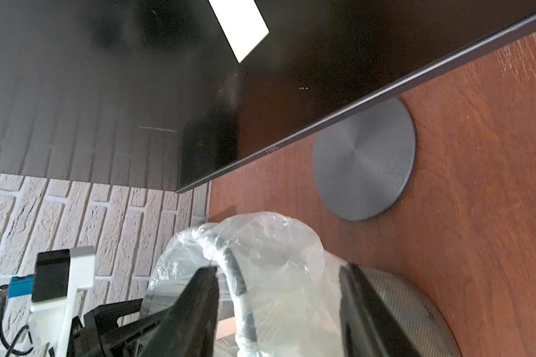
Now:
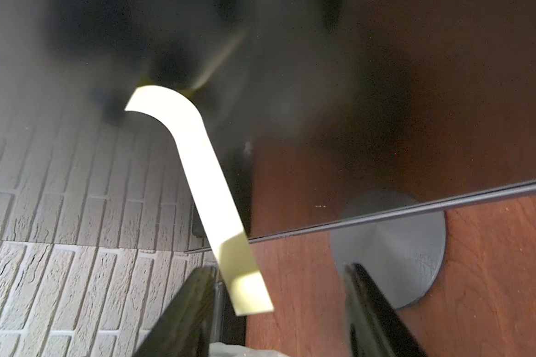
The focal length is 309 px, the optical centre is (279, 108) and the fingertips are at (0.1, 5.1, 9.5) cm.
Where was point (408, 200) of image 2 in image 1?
[373, 92]
